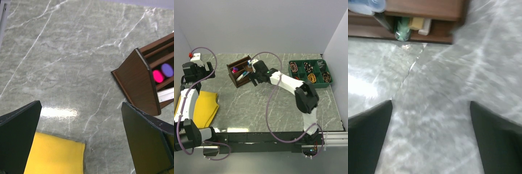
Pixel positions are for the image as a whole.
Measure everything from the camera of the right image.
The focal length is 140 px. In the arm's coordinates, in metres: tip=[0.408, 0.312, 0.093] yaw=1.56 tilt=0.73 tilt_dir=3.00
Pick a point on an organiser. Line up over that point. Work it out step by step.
Organiser: pixel (421, 8)
Spot straight below the gripper: (426, 90)
Offset right in the image ≈ -0.008 m
Offset up in the image ≈ 0.090 m
Image right, in the arm's axes = (cos(yaw), sin(yaw)) = (cos(1.56), sin(1.56)) = (0.011, 1.000)
Image up, in the arm's axes = (-sin(yaw), cos(yaw)) = (-1.000, 0.011)
Move = offset right × image right + offset up × image up = -0.008 × (0.011, 1.000) + 0.090 × (-1.000, 0.011) = (-0.090, -0.007) m
Goal = tip + move = (0.408, 0.312) + (-0.090, -0.007) = (0.318, 0.305) m
Distance to move = √((-0.090)² + (-0.007)²) = 0.090 m
Lined up before moving (within 0.02 m)? 0.090 ≥ 0.02, so no
